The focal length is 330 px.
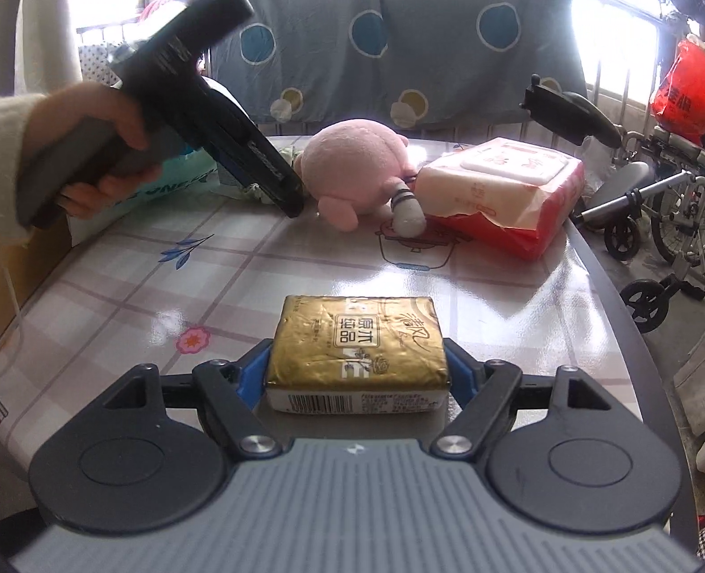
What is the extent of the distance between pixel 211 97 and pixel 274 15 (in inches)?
60.52

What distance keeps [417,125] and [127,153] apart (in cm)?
138.7

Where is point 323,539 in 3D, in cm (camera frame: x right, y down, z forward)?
(-0.4, 3.7, 3.8)

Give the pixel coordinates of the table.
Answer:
[127,282]

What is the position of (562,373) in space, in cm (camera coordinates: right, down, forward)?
(6.3, 2.7, 8.2)

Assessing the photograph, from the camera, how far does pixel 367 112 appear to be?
4.393 feet

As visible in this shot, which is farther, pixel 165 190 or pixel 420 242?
pixel 165 190

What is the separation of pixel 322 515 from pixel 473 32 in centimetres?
151.0

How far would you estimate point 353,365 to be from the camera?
11.8 centimetres

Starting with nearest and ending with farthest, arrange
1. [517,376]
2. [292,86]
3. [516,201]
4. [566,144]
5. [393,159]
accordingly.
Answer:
[517,376], [516,201], [393,159], [566,144], [292,86]

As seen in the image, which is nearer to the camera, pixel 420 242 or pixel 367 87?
pixel 420 242

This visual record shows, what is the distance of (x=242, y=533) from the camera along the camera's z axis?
3.7 centimetres

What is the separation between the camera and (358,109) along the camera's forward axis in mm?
1339

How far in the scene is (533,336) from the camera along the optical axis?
0.597 ft

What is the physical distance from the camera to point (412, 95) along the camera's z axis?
4.042 feet

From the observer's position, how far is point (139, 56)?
118mm

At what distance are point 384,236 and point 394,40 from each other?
51.00 inches

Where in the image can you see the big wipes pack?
(503, 188)

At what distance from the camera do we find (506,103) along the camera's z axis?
1122 mm

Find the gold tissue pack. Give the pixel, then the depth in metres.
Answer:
[358, 348], 0.124 metres
